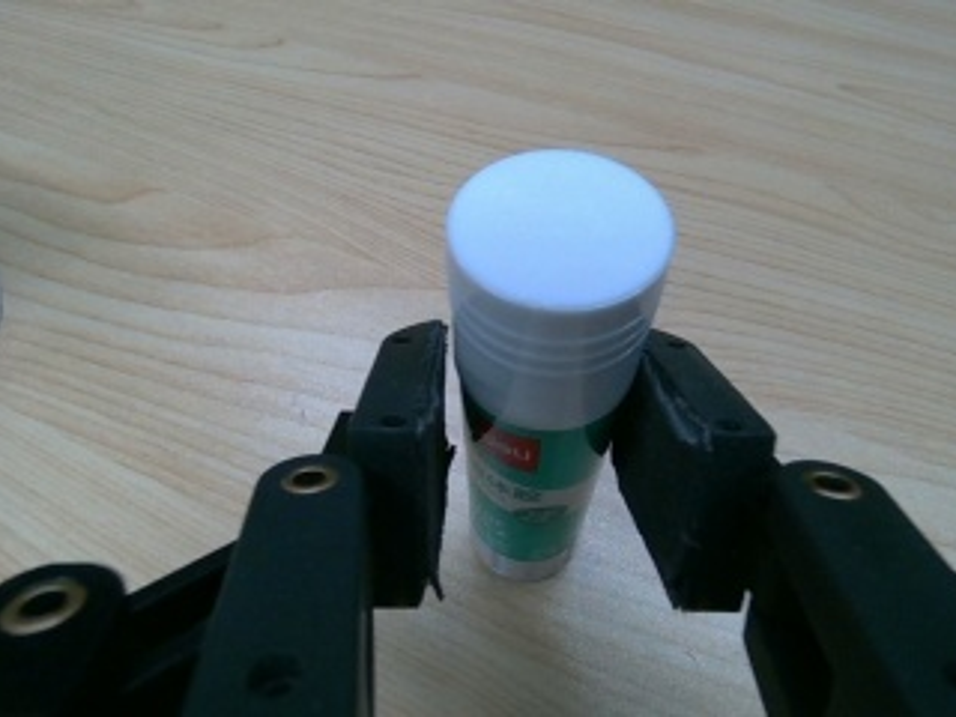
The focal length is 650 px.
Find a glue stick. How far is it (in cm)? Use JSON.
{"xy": [557, 222], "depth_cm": 7.6}
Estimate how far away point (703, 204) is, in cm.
21.3
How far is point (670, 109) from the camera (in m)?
0.243
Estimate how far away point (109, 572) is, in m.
0.061
